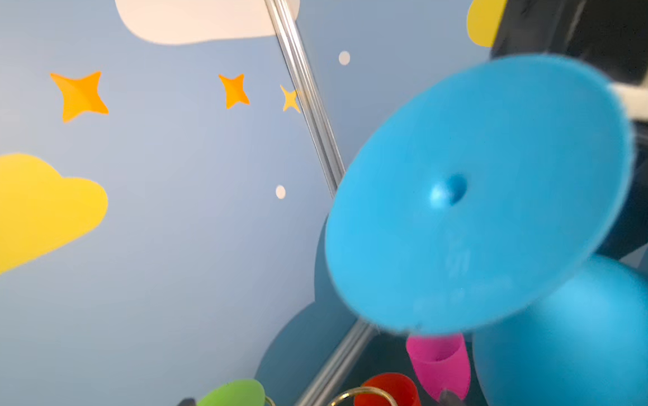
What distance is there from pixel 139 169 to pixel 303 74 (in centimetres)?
39.6

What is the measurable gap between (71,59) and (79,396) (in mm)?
373

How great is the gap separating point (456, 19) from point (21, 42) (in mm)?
598

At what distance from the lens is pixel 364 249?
0.331ft

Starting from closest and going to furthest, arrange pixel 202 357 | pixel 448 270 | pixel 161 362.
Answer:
pixel 448 270 < pixel 161 362 < pixel 202 357

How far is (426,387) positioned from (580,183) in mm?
561

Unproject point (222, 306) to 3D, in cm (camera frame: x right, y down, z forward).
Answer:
(-15.9, 15.0, 59.0)

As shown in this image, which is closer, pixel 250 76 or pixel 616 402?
pixel 616 402

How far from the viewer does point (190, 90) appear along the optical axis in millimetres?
583

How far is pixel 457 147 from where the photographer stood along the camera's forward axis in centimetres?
9.7

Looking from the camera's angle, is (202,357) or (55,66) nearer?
(55,66)

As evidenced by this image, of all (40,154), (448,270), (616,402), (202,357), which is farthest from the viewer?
(202,357)

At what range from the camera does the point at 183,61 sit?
580 millimetres

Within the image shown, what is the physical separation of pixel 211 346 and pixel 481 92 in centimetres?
56.4

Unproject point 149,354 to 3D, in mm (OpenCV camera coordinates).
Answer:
(-230, 185, 495)

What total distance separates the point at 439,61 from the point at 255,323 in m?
0.519

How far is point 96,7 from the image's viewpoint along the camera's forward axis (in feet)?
1.595

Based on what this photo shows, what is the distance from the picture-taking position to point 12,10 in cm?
41.5

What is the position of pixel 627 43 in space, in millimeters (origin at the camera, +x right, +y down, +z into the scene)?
(67, -33, 84)

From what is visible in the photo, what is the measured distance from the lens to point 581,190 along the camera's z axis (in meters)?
0.070

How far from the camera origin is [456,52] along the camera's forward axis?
2.061ft

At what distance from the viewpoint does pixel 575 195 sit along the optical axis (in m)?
0.070
